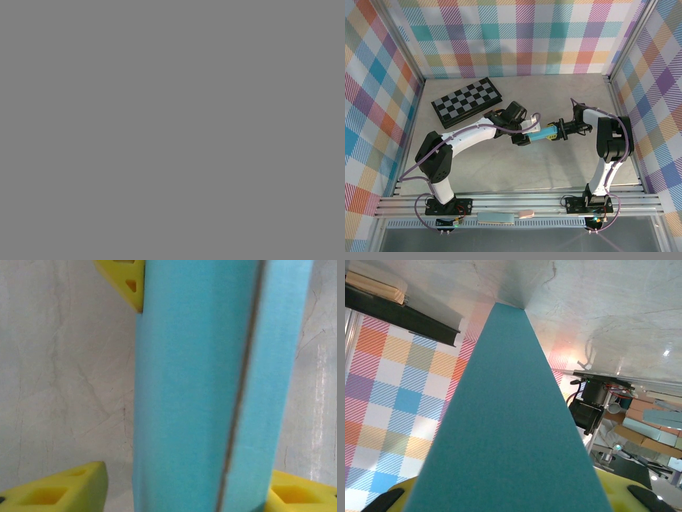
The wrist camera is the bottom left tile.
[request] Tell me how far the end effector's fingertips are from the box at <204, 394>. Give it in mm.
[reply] roughly 50 mm
